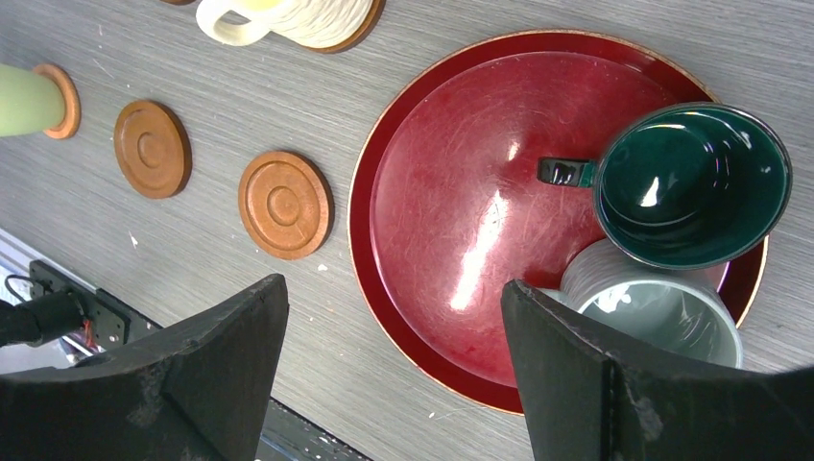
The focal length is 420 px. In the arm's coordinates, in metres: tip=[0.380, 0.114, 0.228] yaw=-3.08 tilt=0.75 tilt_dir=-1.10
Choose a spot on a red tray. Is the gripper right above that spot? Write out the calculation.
Red tray: pixel (462, 226)
Spot straight below the gripper: (488, 209)
Offset right in the image: about -0.022 m
Offset up in the image: about -0.016 m
Image right, in the arm's axes = (cos(yaw), sin(yaw)) = (cos(-3.08), sin(-3.08)) = (-0.998, -0.062)
Image up, in the arm's axes = (-sin(yaw), cos(yaw)) = (0.062, -0.998)
Move = offset right * image right + offset up * image up = -0.022 * (-0.998, -0.062) + (-0.016) * (0.062, -0.998) = (0.021, 0.017) m
Goal = tip + move = (0.380, 0.114) + (0.021, 0.017) = (0.401, 0.131) m
Length of the move = sqrt(0.021^2 + 0.017^2) = 0.027 m
Lined up (within 0.02 m)? 0.027 >= 0.02, so no
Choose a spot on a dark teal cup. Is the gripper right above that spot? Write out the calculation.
Dark teal cup: pixel (687, 178)
Spot straight below the gripper: (488, 209)
Offset right in the image: about 0.137 m
Offset up in the image: about 0.029 m
Image right, in the arm's axes = (cos(yaw), sin(yaw)) = (cos(-3.08), sin(-3.08)) = (-0.998, -0.062)
Image up, in the arm's axes = (-sin(yaw), cos(yaw)) = (0.062, -0.998)
Move = offset right * image right + offset up * image up = 0.137 * (-0.998, -0.062) + 0.029 * (0.062, -0.998) = (-0.135, -0.037) m
Goal = tip + move = (0.380, 0.114) + (-0.135, -0.037) = (0.245, 0.077) m
Length of the move = sqrt((-0.135)^2 + (-0.037)^2) = 0.140 m
Lined up (within 0.02 m)? 0.140 >= 0.02, so no
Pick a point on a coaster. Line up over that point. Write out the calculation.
Coaster: pixel (283, 192)
Spot straight below the gripper: (488, 209)
Offset right in the image: about -0.202 m
Offset up in the image: about 0.008 m
Image right, in the arm's axes = (cos(yaw), sin(yaw)) = (cos(-3.08), sin(-3.08)) = (-0.998, -0.062)
Image up, in the arm's axes = (-sin(yaw), cos(yaw)) = (0.062, -0.998)
Move = offset right * image right + offset up * image up = -0.202 * (-0.998, -0.062) + 0.008 * (0.062, -0.998) = (0.202, 0.005) m
Goal = tip + move = (0.380, 0.114) + (0.202, 0.005) = (0.582, 0.119) m
Length of the move = sqrt(0.202^2 + 0.005^2) = 0.202 m
Lined up before the move (within 0.02 m)? 0.202 >= 0.02, so no
